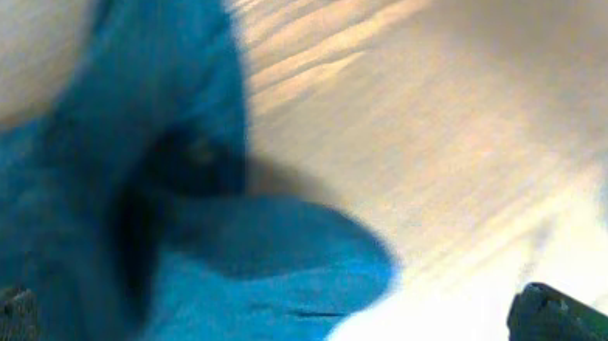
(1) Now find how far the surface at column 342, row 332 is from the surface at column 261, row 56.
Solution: Around 20.0 cm
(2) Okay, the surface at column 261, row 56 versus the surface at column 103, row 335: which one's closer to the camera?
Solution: The surface at column 103, row 335
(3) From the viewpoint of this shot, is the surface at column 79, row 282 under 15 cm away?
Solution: No
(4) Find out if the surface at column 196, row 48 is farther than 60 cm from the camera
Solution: No
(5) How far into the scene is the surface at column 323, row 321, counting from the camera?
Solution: Around 32.5 cm
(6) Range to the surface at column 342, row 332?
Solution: Around 33.4 cm
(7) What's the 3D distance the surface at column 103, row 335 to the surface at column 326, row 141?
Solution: Around 19.2 cm
